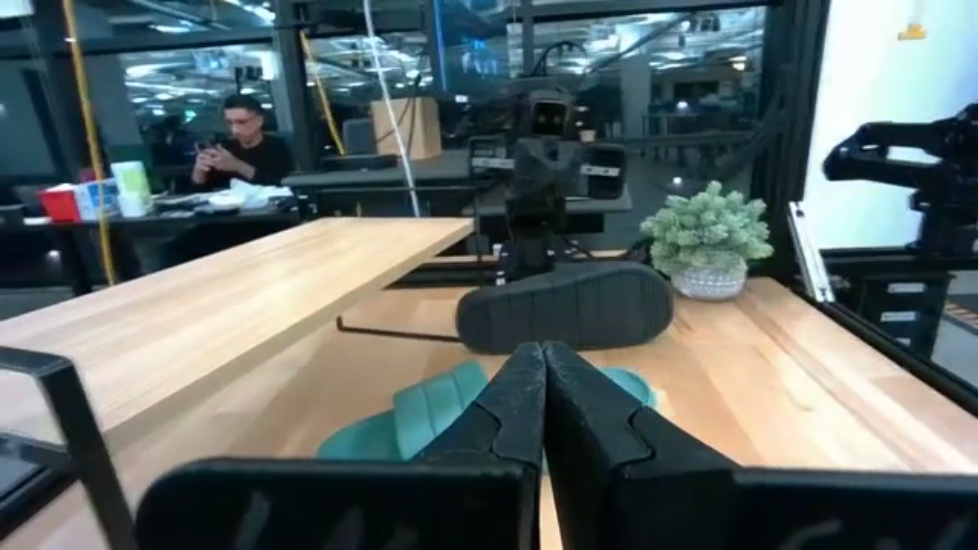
Input: In which direction, rightward or leftward from the camera, would a sideways sweep of the ribbed sole bring it into contact with the teal slide?
[A] rightward
[B] leftward
Output: B
Input: If a detector's box slid from the teal slide onto the ribbed sole by mistake, did it slide left or right?
[A] right
[B] left
Output: A
Input: With only the camera's flash lighting them and equally reflective surfaces, which should I tell someone will look dimmer, the ribbed sole or the teal slide?
[A] the teal slide
[B] the ribbed sole
Output: B
Input: Would the lens need a longer focus distance for the teal slide than for the ribbed sole?
[A] no
[B] yes
Output: A
